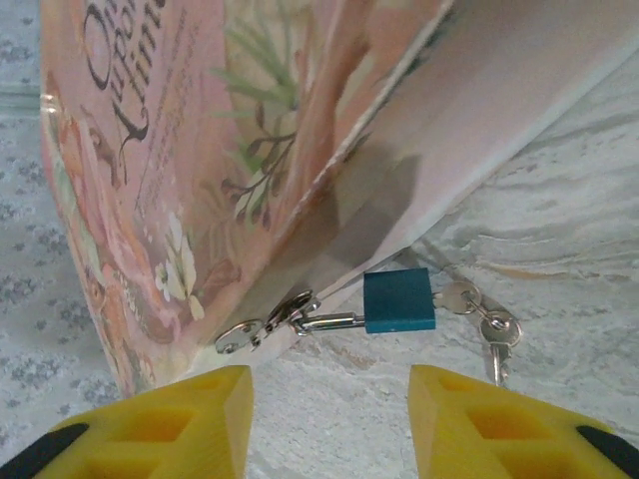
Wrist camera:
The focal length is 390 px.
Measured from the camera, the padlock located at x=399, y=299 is 141 mm away.
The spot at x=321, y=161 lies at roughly 73 mm from the camera.
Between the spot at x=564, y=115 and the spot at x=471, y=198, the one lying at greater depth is the spot at x=471, y=198.
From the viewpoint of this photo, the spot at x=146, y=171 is 124 mm away.
